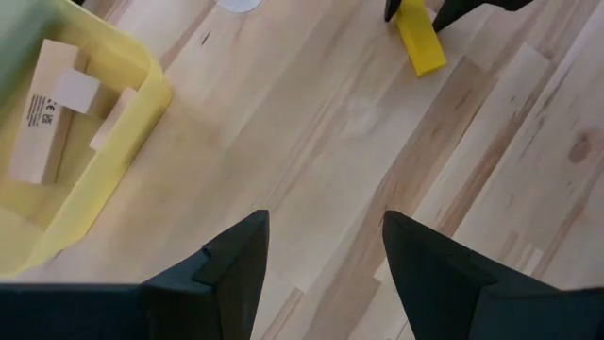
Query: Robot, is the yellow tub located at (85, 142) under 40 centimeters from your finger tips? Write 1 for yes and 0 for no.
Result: 1
